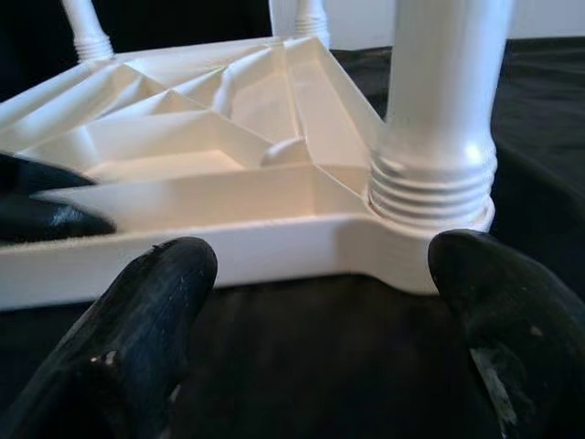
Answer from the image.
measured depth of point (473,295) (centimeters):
8.0
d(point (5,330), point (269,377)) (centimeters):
11.8
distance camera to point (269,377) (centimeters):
13.7
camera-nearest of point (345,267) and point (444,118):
point (444,118)
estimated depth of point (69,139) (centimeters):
24.6
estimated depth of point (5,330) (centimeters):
15.9
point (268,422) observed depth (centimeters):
12.3
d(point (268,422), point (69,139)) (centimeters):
22.2
